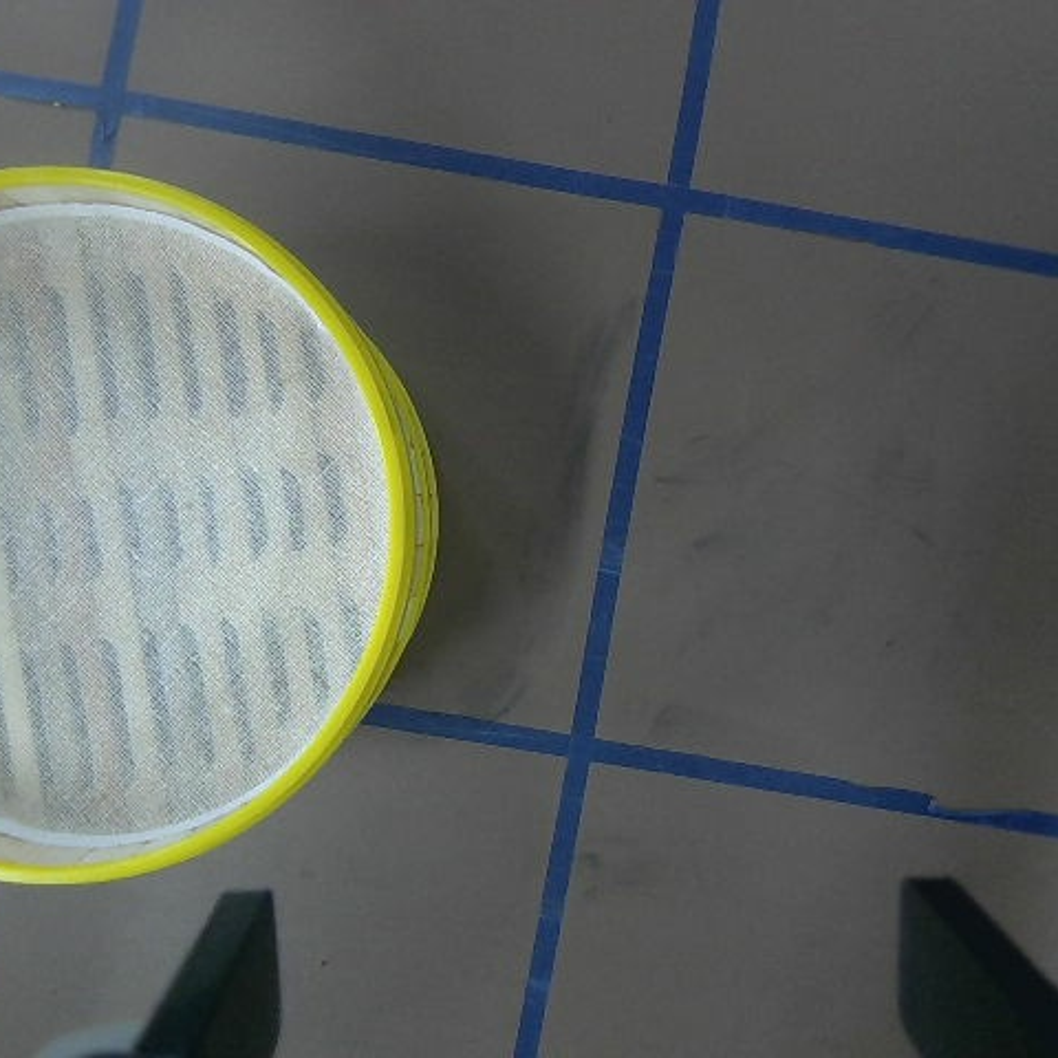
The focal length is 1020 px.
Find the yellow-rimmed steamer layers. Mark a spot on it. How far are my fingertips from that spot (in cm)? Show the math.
Where the fingertips would meet: at (580, 905), depth ≈ 16.0 cm
Yellow-rimmed steamer layers: at (82, 532), depth ≈ 34.3 cm
Forward = object depth - fingertip depth = 34.3 - 16.0 = 18.3 cm
Right of the fingertips ≈ -15.5 cm
Down from the fingertips ≈ -5.7 cm
Straight-line distance = √(forward² + right² + down²) = √(18.3² + (-15.5)² + (-5.7)²) = 24.7 cm
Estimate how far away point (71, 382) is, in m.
0.34
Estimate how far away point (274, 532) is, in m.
0.34
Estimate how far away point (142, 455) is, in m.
0.34
